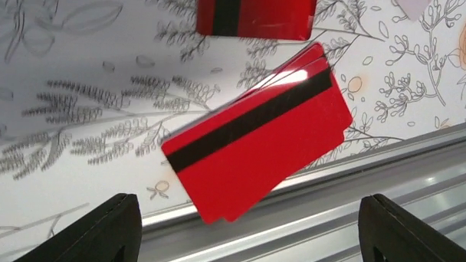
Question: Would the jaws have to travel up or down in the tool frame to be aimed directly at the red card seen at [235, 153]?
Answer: down

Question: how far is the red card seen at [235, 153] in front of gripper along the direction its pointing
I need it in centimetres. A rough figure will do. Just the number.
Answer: 6

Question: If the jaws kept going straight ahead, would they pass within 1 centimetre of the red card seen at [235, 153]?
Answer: No.

